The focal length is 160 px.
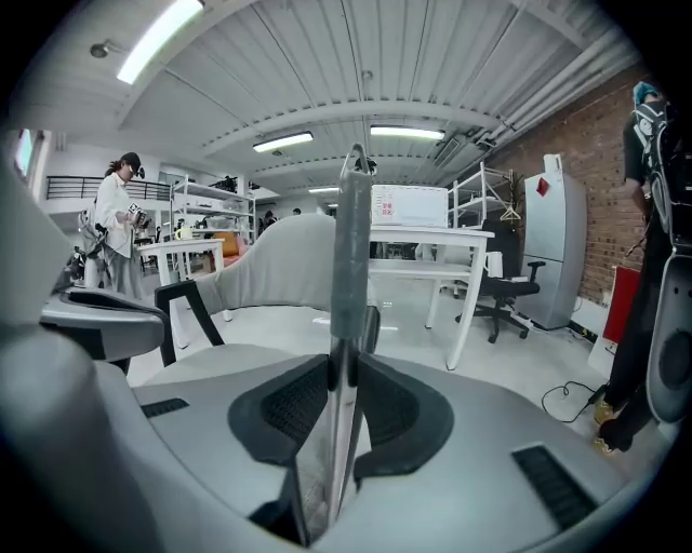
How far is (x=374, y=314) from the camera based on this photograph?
0.723 feet

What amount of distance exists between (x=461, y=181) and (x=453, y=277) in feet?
14.237

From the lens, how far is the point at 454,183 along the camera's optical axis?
2.624m

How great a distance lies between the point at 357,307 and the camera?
99 mm

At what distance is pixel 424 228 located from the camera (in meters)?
0.657

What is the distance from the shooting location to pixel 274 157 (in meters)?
3.470

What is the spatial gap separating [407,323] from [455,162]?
391.1cm

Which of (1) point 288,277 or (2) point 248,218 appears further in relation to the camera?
(2) point 248,218

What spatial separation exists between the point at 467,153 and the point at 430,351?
3847 millimetres

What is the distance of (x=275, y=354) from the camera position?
0.394 m

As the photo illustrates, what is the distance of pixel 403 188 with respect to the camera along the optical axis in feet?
2.754

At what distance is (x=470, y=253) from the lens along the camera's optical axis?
2.136 metres

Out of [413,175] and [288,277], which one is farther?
[413,175]

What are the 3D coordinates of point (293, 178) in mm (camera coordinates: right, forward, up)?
(-1615, 4731, 3039)

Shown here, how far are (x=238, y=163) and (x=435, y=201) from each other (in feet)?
16.354

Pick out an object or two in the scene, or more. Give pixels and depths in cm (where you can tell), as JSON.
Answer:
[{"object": "grey handle", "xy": [353, 258], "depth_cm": 9.9}, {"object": "office chair", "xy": [508, 286]}, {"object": "grey chair", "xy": [287, 269], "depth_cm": 46.1}, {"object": "white table", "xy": [434, 235], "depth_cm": 66.4}]

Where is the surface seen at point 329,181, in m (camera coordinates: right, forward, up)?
(-0.477, 5.031, 3.033)
